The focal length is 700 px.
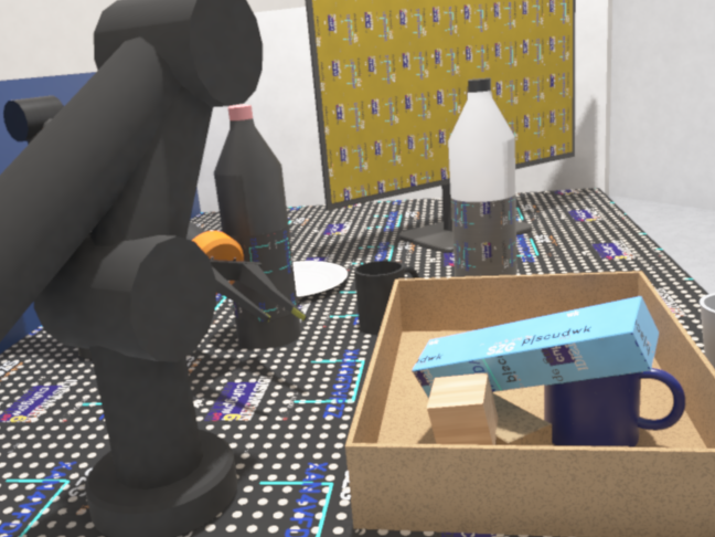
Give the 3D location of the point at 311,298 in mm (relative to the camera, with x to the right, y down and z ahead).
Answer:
(-72, 47, 1100)

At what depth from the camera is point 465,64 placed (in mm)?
1294

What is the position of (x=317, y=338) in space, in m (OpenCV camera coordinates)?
(-0.054, 0.094, 0.945)

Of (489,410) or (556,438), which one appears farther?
(556,438)

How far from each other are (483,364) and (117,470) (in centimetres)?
32.5

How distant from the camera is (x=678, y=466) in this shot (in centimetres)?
50.7

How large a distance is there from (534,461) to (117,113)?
40.5 centimetres

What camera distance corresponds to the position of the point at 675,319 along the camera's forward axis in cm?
72.2

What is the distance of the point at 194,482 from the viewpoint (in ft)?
1.910

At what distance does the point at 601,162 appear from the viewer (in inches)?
65.35

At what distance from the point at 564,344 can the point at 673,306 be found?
458mm

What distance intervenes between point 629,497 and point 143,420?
37.4 cm

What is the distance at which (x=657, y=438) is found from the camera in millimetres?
651

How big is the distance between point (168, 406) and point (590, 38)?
4.478 feet

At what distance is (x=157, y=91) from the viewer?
0.547 m

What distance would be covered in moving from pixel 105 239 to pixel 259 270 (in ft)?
1.047

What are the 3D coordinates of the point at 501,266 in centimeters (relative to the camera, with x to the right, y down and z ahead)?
(19.7, -0.2, 97.6)

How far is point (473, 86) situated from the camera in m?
0.933

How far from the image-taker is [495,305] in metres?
0.905
